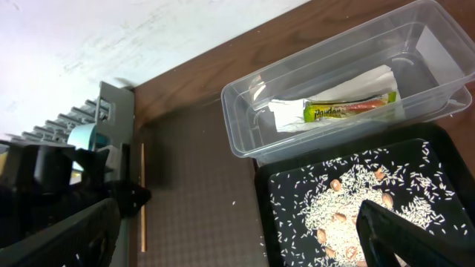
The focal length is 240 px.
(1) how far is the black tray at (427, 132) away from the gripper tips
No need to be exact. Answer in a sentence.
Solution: Measured from the fingertips, the black tray is 0.37 metres away.
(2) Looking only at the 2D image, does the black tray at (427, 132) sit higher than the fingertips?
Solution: Yes.
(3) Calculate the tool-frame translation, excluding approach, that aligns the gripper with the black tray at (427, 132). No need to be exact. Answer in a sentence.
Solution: To line the gripper up with the black tray at (427, 132) in its own frame, it should move 0.27 metres right and 0.07 metres down.
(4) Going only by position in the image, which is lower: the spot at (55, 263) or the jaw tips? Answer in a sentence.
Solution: In the image, the spot at (55, 263) appears lower than the jaw tips.
